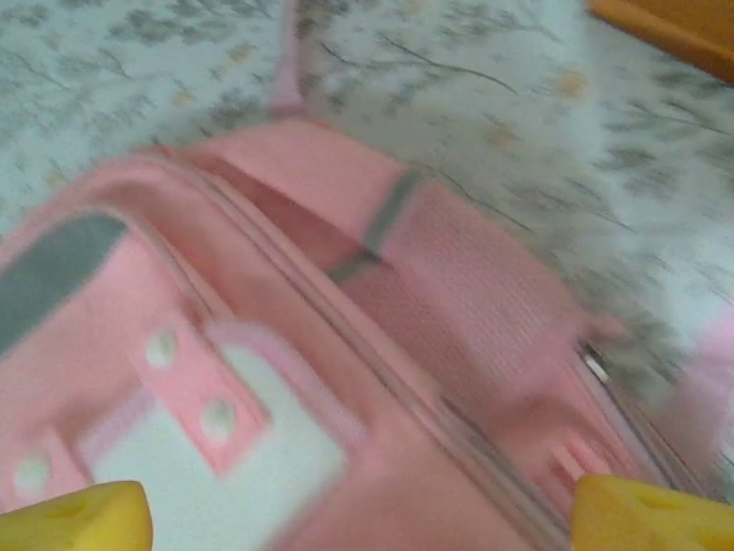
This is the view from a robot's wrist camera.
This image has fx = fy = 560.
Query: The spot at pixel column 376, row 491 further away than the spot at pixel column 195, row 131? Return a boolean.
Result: false
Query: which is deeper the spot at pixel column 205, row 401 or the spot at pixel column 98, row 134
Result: the spot at pixel column 98, row 134
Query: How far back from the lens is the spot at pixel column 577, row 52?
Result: 272 mm
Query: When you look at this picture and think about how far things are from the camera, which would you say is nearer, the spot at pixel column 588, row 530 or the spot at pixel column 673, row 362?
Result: the spot at pixel column 588, row 530
